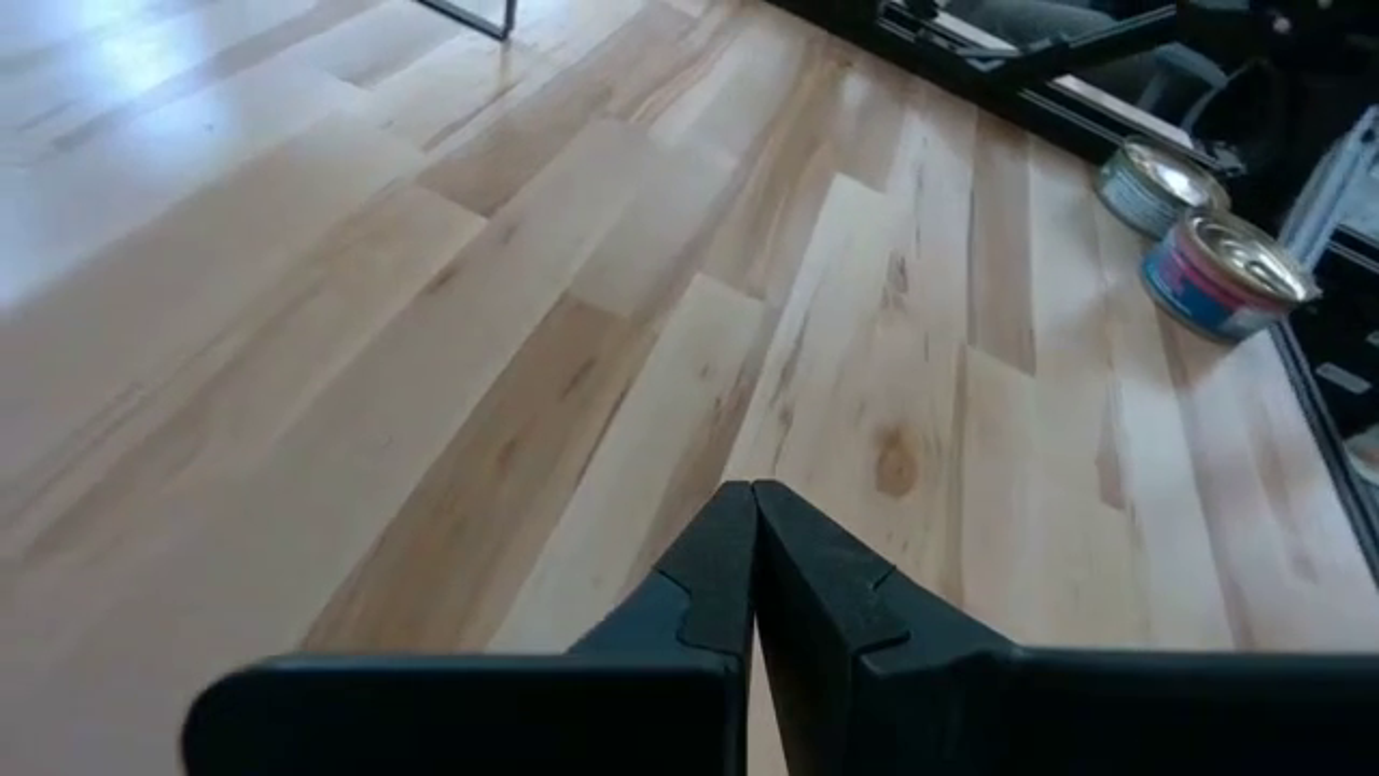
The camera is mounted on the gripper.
- Give me the width of the carried tin at [1229, 281], please. (Unit: m)
- 0.078 meters
- Looking at this photo, what's the depth of the carried tin at [1229, 281], in m?
- 0.412 meters
